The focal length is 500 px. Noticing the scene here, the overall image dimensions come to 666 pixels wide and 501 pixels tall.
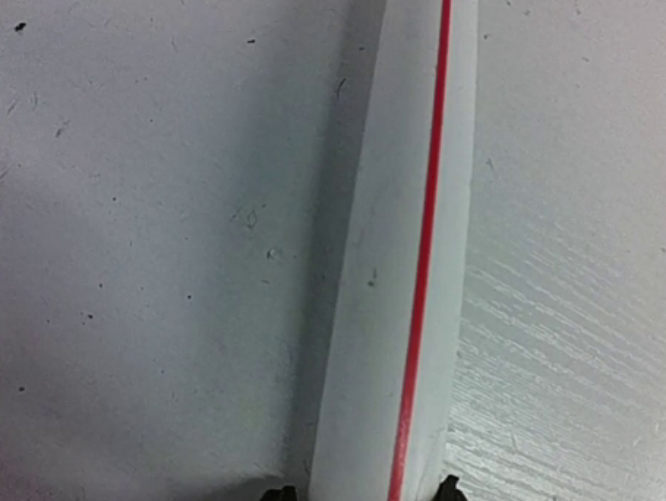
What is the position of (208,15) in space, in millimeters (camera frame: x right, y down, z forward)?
(-35, -64, 125)

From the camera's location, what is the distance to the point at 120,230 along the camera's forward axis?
106mm

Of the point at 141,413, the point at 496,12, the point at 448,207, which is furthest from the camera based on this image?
the point at 496,12

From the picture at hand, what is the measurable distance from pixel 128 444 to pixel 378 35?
122 millimetres

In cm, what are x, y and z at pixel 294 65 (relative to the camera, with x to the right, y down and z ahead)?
(-1.0, -4.9, 12.5)

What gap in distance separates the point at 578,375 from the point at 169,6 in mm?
150

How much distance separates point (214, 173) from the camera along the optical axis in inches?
4.46

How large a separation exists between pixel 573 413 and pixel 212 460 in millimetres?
89

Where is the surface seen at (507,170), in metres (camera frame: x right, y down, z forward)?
(0.047, -0.022, 0.129)

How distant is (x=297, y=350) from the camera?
10.6cm

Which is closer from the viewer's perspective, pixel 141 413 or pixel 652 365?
pixel 141 413

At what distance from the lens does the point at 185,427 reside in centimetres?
9.8

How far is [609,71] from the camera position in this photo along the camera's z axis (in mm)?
149

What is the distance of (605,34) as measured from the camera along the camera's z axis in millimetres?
155

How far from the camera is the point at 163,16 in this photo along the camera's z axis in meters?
0.122

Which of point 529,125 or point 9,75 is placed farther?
point 529,125

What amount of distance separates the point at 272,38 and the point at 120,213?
61 mm

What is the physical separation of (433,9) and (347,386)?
0.108m

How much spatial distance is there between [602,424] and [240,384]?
3.70 inches

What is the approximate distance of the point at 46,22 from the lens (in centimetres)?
11.5

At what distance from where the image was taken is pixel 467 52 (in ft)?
0.445

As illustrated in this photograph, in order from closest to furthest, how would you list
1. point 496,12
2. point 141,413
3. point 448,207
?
point 141,413 → point 448,207 → point 496,12

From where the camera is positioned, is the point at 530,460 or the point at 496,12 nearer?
the point at 530,460
